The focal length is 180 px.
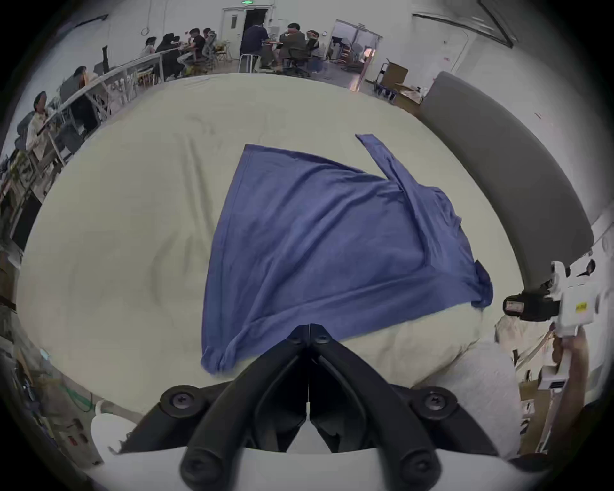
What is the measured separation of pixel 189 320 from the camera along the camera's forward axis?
178 millimetres

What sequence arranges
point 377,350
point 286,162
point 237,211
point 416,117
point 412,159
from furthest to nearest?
1. point 416,117
2. point 412,159
3. point 286,162
4. point 237,211
5. point 377,350

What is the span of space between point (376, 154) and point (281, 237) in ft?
1.301

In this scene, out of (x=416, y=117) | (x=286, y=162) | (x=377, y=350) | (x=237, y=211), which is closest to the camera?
(x=377, y=350)

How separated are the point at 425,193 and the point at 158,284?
1.871ft

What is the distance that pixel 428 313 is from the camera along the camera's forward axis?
251 mm

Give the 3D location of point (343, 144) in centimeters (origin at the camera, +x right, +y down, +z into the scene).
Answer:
(9.8, -27.7, 43.9)

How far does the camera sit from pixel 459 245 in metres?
0.338

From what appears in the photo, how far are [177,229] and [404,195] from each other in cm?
45.0

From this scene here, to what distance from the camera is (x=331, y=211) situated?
302 millimetres

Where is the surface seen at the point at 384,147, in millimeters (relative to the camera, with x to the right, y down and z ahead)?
(243, -310, 489)

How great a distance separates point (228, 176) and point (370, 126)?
584mm

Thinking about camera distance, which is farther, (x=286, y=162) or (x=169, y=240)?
(x=286, y=162)

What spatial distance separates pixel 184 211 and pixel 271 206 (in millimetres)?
143

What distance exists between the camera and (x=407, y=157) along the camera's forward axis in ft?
1.697

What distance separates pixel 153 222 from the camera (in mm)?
221

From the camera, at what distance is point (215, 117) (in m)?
0.394

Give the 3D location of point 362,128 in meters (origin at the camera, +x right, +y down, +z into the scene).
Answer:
(0.195, -0.413, 0.537)

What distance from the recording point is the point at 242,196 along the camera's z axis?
0.908 feet

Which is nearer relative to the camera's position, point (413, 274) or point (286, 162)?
point (413, 274)

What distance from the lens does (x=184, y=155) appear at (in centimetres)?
30.1

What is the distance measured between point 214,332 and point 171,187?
26.0cm

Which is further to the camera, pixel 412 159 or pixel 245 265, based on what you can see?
pixel 412 159
